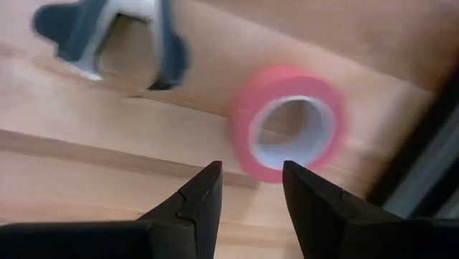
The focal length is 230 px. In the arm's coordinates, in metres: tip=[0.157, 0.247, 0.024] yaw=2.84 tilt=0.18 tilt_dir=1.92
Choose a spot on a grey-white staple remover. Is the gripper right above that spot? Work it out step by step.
Grey-white staple remover: pixel (169, 51)
Where the gripper would land: (252, 156)
Gap right in the picture ≈ -0.035 m
Gap up in the picture ≈ 0.052 m
Picture right, in the arm's axes = (cos(yaw), sin(yaw)) = (cos(2.84), sin(2.84)) = (-0.955, 0.297)
Picture up, in the arm's axes = (-sin(yaw), cos(yaw)) = (-0.297, -0.955)
Move = gap right × picture right + gap up × picture up = -0.035 × (-0.955, 0.297) + 0.052 × (-0.297, -0.955) = (0.018, -0.060) m
New position = tip + move = (0.157, 0.247) + (0.018, -0.060) = (0.175, 0.187) m
Length of the move = √(0.018² + (-0.060)²) = 0.063 m
Lined up (within 0.02 m)? 0.063 ≥ 0.02, so no
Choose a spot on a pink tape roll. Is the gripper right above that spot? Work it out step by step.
Pink tape roll: pixel (291, 133)
Where the gripper would land: (252, 156)
Gap right in the picture ≈ 0.025 m
Gap up in the picture ≈ 0.003 m
Picture right, in the arm's axes = (cos(yaw), sin(yaw)) = (cos(2.84), sin(2.84)) = (-0.955, 0.297)
Picture up, in the arm's axes = (-sin(yaw), cos(yaw)) = (-0.297, -0.955)
Move = gap right × picture right + gap up × picture up = 0.025 × (-0.955, 0.297) + 0.003 × (-0.297, -0.955) = (-0.025, 0.005) m
New position = tip + move = (0.157, 0.247) + (-0.025, 0.005) = (0.132, 0.252) m
Length of the move = √((-0.025)² + 0.005²) = 0.025 m
Lined up (within 0.02 m)? 0.025 ≥ 0.02, so no
